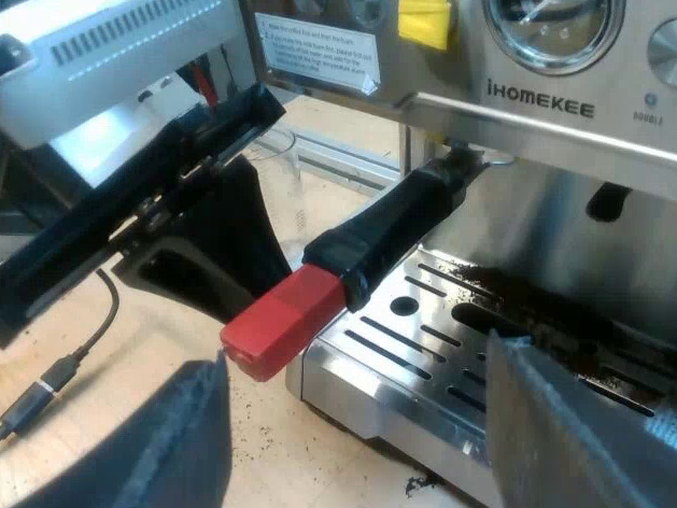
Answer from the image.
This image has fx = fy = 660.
- How far does the yellow note at (424, 15) lie from the point of view of this shot?
- Somewhere near 24.0 cm.
- Is the round gauge at (552, 22) less than 17 cm out from the lens? Answer yes or no.
- No
- From this vantage point, how far off is the espresso machine at (552, 92)?
- That's 23.0 cm.
- Work out how far the surface at (206, 32) is from the camera's viewpoint.
- It's 24.2 cm away.
- How far into the scene is the white printed label at (315, 43), counting from the camera?
- Close to 28.8 cm.
